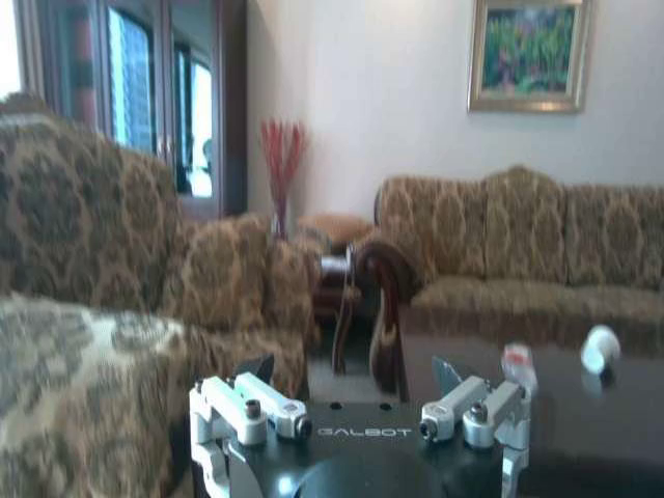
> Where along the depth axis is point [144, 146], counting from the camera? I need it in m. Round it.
2.6 m.
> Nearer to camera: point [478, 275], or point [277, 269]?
Point [277, 269].
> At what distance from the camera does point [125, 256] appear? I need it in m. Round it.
1.2 m.
